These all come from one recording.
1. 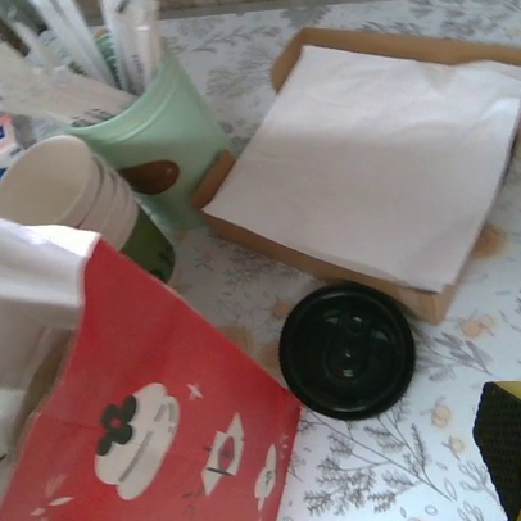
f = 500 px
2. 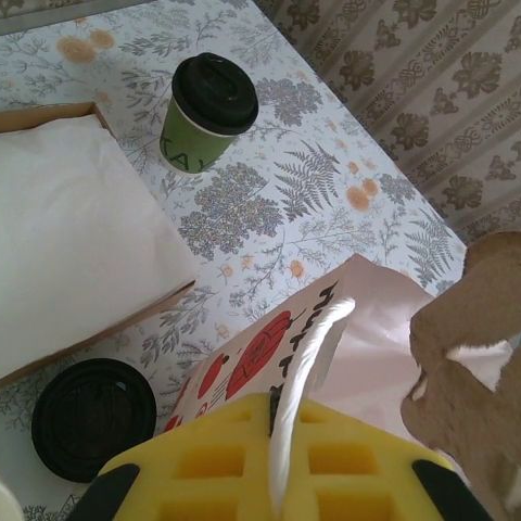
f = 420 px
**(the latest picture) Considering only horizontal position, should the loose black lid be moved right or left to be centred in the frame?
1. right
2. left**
1

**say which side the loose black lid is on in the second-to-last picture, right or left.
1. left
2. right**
2

